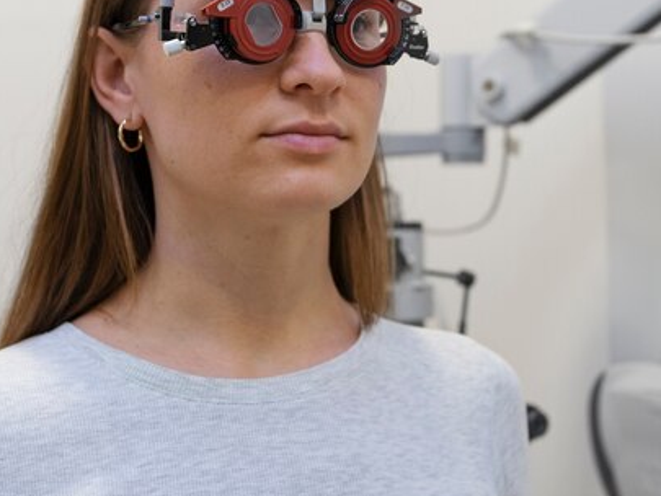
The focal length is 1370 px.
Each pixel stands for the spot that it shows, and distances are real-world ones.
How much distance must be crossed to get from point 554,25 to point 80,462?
1377 mm

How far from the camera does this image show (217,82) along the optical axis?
2.69 feet

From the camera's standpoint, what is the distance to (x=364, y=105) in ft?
2.80

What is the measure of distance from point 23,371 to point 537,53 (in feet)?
4.46

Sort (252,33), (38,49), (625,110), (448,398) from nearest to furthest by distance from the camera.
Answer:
(252,33), (448,398), (625,110), (38,49)

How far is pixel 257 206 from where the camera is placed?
2.71ft

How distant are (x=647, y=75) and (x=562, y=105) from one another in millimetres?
184

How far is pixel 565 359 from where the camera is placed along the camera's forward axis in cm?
249

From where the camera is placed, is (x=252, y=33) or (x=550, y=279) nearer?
(x=252, y=33)

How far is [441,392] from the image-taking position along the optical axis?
0.96 metres

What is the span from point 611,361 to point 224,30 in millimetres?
1677

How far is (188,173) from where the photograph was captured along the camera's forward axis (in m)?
0.85

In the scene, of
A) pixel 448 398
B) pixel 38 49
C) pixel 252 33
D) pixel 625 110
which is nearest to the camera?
pixel 252 33

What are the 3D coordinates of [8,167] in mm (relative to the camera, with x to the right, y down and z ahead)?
(-652, -166, 2845)

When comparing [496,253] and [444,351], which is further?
[496,253]

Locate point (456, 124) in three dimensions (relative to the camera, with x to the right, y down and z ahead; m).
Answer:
(0.20, -0.20, 2.21)

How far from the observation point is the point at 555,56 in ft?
6.71

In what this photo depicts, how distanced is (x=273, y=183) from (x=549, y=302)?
1.79 meters

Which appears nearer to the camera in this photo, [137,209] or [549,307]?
[137,209]

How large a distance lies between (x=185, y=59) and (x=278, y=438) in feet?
0.78

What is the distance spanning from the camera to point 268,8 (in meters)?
0.81

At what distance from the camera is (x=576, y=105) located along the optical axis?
97.0 inches

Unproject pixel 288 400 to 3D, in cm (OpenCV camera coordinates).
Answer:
(-3, 10, 87)
